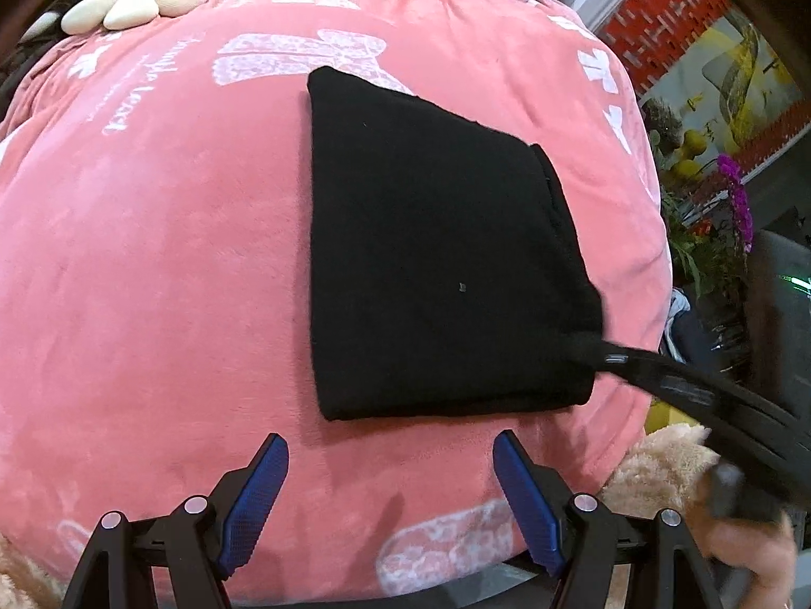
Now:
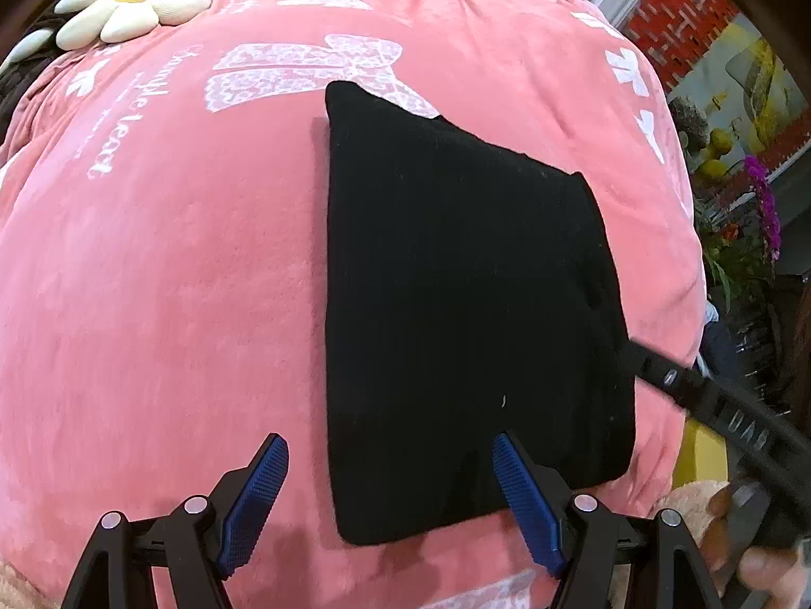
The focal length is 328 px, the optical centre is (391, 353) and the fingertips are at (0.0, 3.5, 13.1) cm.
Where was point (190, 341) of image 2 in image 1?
[193, 253]
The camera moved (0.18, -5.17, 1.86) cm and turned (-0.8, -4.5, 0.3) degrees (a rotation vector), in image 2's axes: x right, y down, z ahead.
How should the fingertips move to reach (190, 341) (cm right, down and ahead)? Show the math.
Same point in image 1: (193, 253)
Lens distortion: too large to triangulate
Depth by eye: about 14.4 cm
Right of the camera: about -10.2 cm
Down from the camera: about -0.6 cm
From the fingertips = (right, down, depth) - fingertips = (-10.2, -0.6, 14.4) - (0.0, 3.5, 13.1) = (-10.2, -4.1, 1.3) cm
Is that point where the fingertips would close? no
